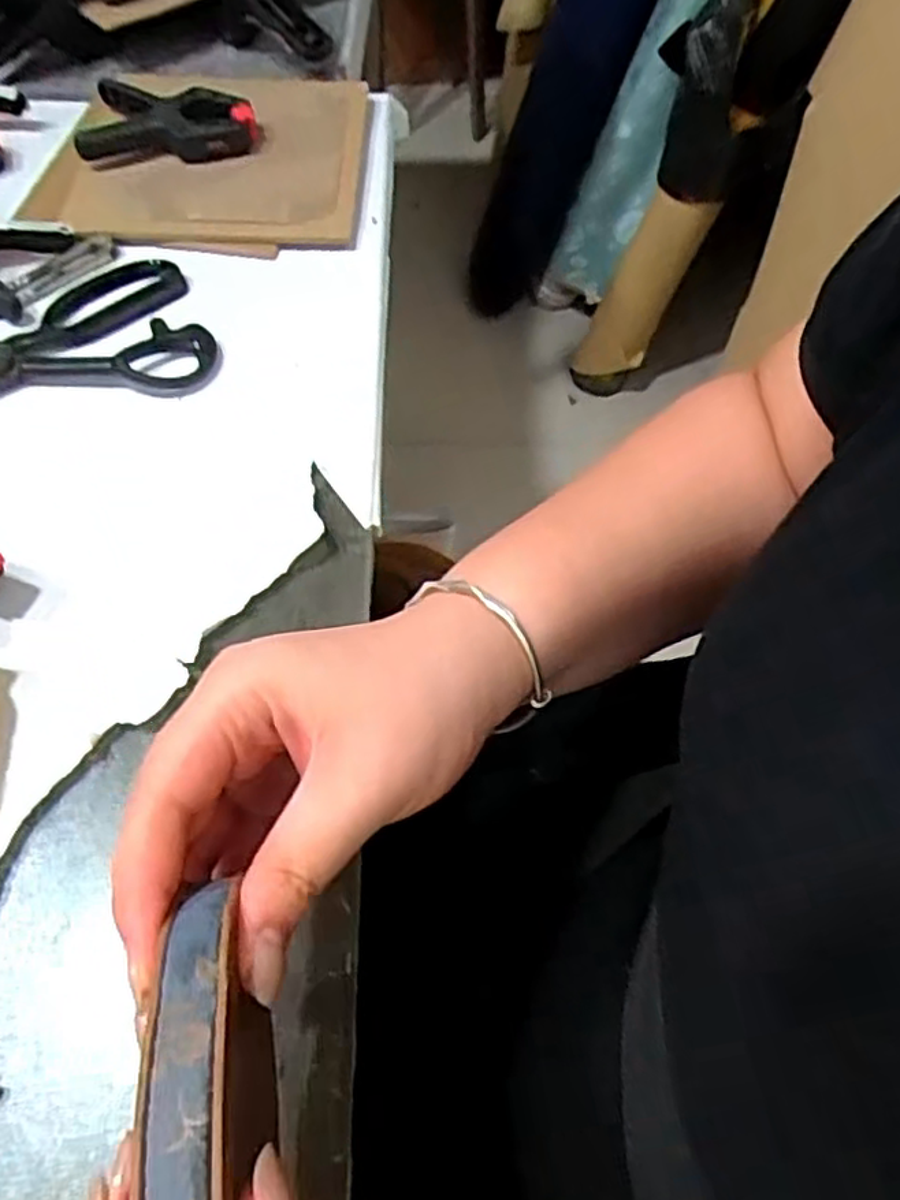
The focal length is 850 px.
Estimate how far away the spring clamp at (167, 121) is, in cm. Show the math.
Endpoints: (75, 133), (260, 135)
True size ≈ 12.4 cm
Size in pixels = √((260 - 75)² + (135 - 133)²) = 185 px
Distance from the camera = focal length · true size / size in pixels = 850 · 12.4 / 185 = 57.0 cm
